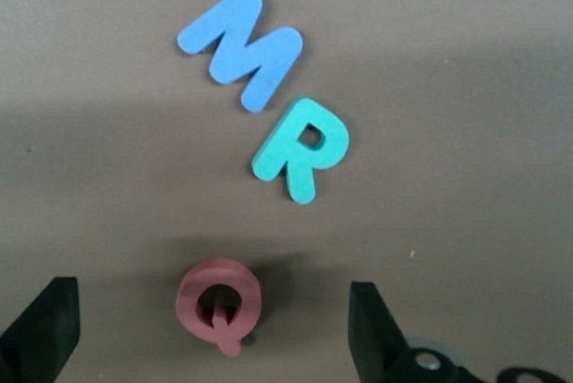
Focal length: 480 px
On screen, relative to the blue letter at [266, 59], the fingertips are lower.
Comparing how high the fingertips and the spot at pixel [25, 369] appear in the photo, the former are higher.
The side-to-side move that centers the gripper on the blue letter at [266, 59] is 1.8 cm right.
